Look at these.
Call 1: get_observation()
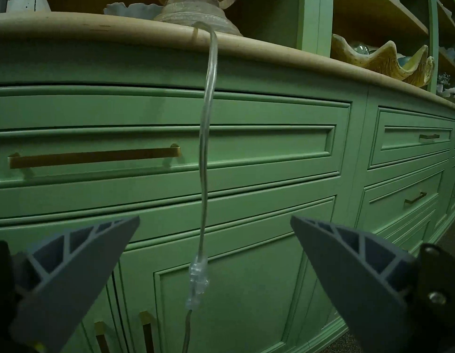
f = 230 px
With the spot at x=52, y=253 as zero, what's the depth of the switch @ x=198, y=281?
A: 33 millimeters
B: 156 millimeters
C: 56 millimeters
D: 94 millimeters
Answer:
B: 156 millimeters
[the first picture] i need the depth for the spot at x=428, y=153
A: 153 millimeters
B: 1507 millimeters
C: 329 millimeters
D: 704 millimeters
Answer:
D: 704 millimeters
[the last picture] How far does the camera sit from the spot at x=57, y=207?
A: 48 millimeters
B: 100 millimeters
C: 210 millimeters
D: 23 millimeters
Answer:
C: 210 millimeters
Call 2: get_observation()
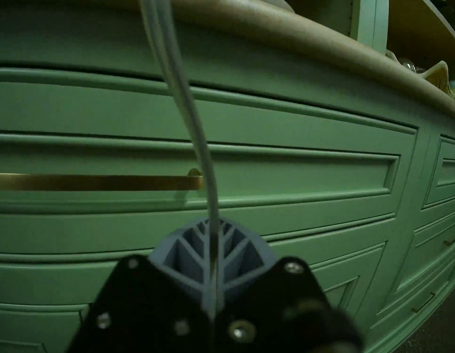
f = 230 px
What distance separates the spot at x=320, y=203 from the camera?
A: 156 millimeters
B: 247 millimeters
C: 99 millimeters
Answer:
B: 247 millimeters
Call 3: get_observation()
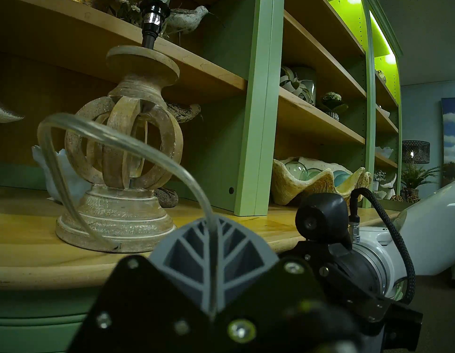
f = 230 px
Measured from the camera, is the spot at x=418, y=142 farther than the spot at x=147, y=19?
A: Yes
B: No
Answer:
A: Yes
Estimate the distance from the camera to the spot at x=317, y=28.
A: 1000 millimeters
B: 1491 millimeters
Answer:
A: 1000 millimeters
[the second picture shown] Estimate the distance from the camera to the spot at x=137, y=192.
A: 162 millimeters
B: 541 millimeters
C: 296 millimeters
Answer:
A: 162 millimeters
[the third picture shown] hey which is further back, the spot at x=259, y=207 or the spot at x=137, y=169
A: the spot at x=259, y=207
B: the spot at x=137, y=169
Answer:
A: the spot at x=259, y=207
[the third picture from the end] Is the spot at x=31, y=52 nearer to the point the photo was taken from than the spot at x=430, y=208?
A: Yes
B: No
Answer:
A: Yes
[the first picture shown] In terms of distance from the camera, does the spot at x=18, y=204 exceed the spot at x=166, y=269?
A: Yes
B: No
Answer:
B: No
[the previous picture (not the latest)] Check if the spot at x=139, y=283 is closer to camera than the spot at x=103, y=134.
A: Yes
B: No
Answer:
A: Yes
